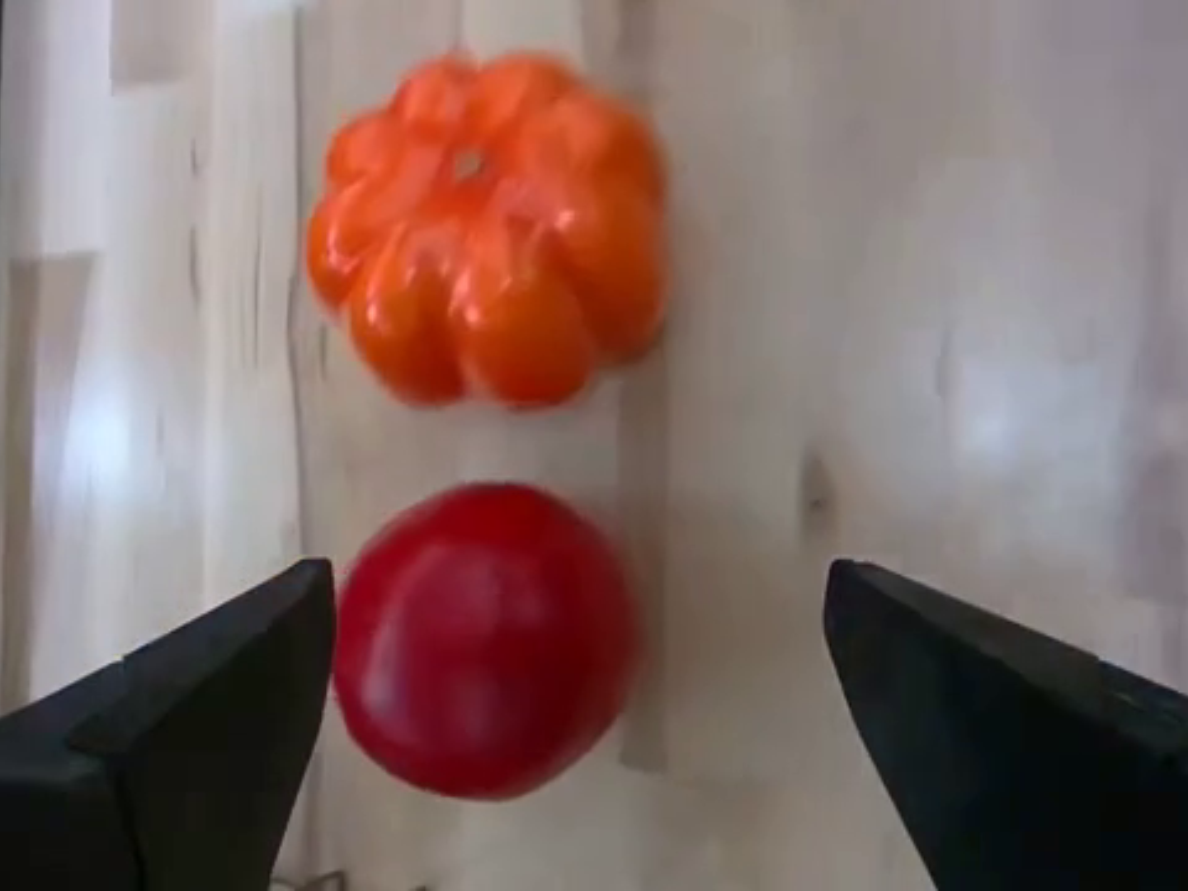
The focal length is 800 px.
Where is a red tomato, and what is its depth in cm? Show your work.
Position in the image: (483, 634)
Edges: (487, 483), (487, 798)
Span in the image = 798 − 483 = 315 px
Actual span ≈ 6.5 cm
Depth = focal length × actual span ÷ span in the image = 800 × 6.5 ÷ 315 = 16.5 cm
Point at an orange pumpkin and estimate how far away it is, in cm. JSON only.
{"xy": [486, 228], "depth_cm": 15.4}
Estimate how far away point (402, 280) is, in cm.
15.7
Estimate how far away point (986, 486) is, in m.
0.18
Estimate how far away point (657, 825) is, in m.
0.20
